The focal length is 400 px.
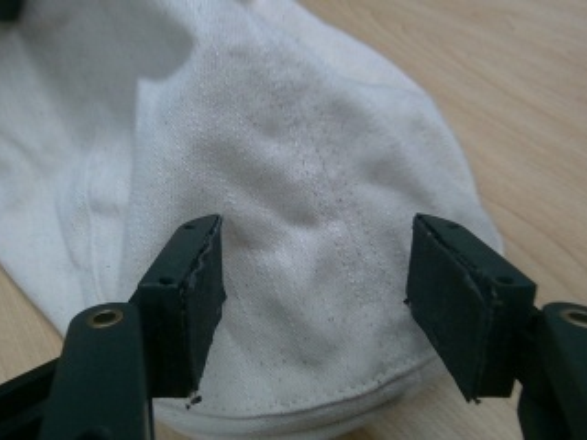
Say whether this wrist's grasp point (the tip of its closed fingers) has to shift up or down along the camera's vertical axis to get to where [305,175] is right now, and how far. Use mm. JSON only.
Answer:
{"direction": "up", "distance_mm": 18}

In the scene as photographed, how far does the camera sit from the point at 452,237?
0.086 meters

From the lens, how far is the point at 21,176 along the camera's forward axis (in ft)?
0.563

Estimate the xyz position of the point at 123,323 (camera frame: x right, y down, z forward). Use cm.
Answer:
(-2.7, 1.7, 6.3)

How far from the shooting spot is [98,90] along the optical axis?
158mm

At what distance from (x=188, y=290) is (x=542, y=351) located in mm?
58

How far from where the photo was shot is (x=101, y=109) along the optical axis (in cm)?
15.9

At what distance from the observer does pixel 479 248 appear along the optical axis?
0.266 feet

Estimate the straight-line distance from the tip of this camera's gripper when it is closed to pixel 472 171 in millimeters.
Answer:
116

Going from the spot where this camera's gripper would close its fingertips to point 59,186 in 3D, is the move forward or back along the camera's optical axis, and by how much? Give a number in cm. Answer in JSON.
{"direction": "forward", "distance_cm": 5.3}

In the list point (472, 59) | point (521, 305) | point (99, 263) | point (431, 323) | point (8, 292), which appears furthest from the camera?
point (472, 59)

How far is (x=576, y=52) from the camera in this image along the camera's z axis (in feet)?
0.838

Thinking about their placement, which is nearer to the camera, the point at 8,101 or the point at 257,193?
the point at 257,193

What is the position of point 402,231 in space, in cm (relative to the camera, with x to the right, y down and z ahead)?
(3.0, 0.3, 10.9)

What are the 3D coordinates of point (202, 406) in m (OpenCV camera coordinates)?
(-0.021, 0.043, 0.091)

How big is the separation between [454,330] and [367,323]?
24 millimetres

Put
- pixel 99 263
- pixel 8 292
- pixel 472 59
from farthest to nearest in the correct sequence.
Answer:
1. pixel 472 59
2. pixel 8 292
3. pixel 99 263

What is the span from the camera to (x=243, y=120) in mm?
97

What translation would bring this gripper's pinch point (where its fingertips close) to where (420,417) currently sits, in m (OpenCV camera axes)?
(0.034, 0.056, 0.013)

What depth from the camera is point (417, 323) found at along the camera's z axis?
9.9 cm

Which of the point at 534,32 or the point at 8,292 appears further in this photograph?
the point at 534,32

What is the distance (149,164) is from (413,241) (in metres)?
0.067

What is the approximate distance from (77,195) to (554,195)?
8.05 inches

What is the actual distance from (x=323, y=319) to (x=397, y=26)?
0.256 meters

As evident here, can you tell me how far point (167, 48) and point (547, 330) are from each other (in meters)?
0.117

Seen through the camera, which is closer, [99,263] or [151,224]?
[151,224]

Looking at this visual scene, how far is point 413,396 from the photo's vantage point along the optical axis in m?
0.129
